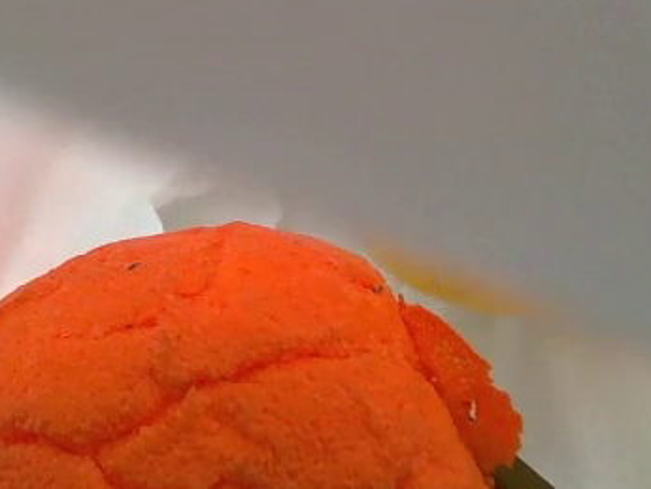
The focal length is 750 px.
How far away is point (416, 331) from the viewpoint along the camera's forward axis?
0.086 m

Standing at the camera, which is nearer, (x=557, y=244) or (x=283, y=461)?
(x=283, y=461)

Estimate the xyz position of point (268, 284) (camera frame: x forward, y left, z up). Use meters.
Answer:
(0.080, 0.006, -0.004)

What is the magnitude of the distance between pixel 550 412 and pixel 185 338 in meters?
0.116

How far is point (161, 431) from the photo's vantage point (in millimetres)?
70

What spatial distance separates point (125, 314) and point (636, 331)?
0.124 metres

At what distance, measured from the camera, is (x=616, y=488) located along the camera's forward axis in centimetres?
15.9

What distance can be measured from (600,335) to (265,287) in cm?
11.1

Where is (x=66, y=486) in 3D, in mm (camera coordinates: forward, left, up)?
(68, 24, -22)

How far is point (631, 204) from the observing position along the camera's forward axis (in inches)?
6.89

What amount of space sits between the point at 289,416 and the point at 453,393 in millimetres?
20

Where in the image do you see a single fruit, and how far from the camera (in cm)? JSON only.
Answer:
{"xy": [216, 452], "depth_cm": 7.1}

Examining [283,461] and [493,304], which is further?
[493,304]

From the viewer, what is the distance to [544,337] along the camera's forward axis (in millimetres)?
175

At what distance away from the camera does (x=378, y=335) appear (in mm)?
82

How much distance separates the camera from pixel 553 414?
0.555 ft

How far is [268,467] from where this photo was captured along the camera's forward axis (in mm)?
71
